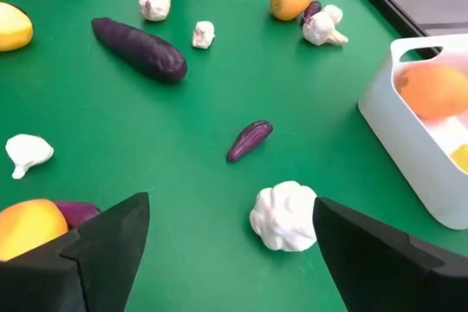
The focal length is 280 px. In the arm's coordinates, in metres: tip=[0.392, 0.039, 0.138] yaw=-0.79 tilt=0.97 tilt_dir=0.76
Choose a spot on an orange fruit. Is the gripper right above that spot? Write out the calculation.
Orange fruit: pixel (16, 233)
Going straight down, the gripper lands at: (215, 280)
Offset right in the picture: about -0.133 m
Offset up in the picture: about 0.016 m
Picture right, in the arm's axes = (cos(yaw), sin(yaw)) = (cos(-0.79), sin(-0.79)) = (0.704, -0.710)
Picture up, in the arm's axes = (-sin(yaw), cos(yaw)) = (0.710, 0.704)
Move = offset right * picture right + offset up * picture up = -0.133 * (0.704, -0.710) + 0.016 * (0.710, 0.704) = (-0.082, 0.106) m
New position = tip + move = (0.392, 0.039) + (-0.082, 0.106) = (0.310, 0.145) m
Distance to move = sqrt((-0.082)^2 + 0.106^2) = 0.134 m
Lined up (within 0.02 m)? 0.134 >= 0.02, so no
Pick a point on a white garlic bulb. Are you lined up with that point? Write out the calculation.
White garlic bulb: pixel (285, 216)
Going straight down, the gripper lands at: (215, 280)
Offset right in the picture: about 0.051 m
Offset up in the picture: about 0.038 m
Picture right, in the arm's axes = (cos(yaw), sin(yaw)) = (cos(-0.79), sin(-0.79)) = (0.704, -0.710)
Picture up, in the arm's axes = (-sin(yaw), cos(yaw)) = (0.710, 0.704)
Move = offset right * picture right + offset up * picture up = 0.051 * (0.704, -0.710) + 0.038 * (0.710, 0.704) = (0.063, -0.009) m
New position = tip + move = (0.392, 0.039) + (0.063, -0.009) = (0.455, 0.030) m
Distance to move = sqrt(0.063^2 + (-0.009)^2) = 0.064 m
Lined up (within 0.02 m)? 0.064 >= 0.02, so no
